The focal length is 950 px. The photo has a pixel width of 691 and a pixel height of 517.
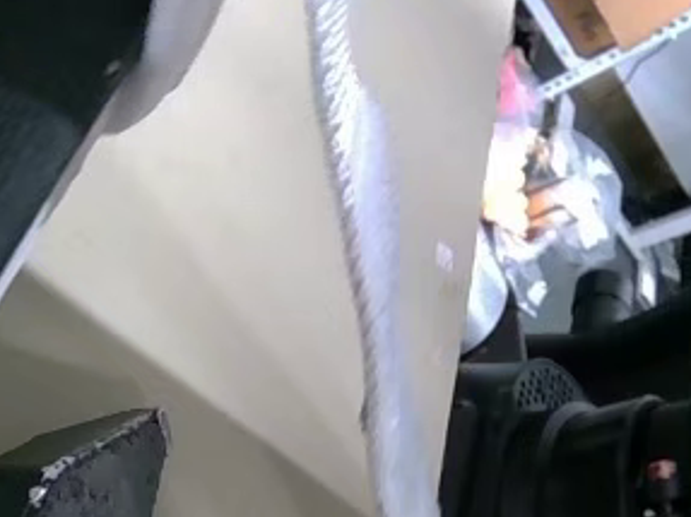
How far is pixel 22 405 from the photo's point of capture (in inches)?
3.56

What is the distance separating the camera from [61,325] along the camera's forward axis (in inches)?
3.84

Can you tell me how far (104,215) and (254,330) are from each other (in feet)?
0.079

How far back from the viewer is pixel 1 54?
0.254ft

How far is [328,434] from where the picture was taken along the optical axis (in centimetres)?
12.4

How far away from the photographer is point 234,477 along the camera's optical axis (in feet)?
0.360

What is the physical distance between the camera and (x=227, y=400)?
0.370 ft

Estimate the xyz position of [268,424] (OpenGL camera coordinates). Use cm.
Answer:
(-0.9, -2.1, -11.7)

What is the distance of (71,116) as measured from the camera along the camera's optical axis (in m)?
0.080

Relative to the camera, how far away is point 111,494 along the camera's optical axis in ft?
0.284

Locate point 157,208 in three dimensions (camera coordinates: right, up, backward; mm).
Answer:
(-22, 6, -114)

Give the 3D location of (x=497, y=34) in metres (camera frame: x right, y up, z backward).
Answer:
(0.033, 0.048, -0.212)

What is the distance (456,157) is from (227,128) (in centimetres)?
6.0

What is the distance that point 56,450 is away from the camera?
3.24 inches
